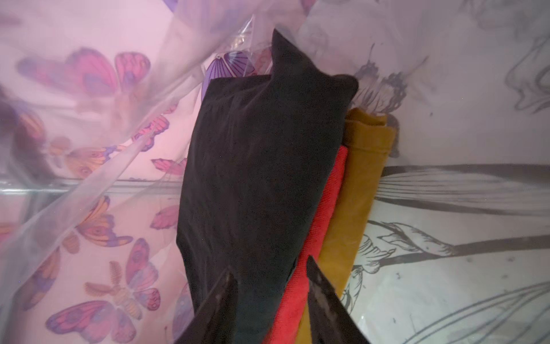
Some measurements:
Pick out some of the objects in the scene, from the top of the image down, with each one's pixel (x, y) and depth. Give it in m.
clear plastic sheet: [100, 100], 0.338 m
mustard yellow folded cloth: [369, 142], 0.116 m
black folded cloth: [263, 150], 0.136 m

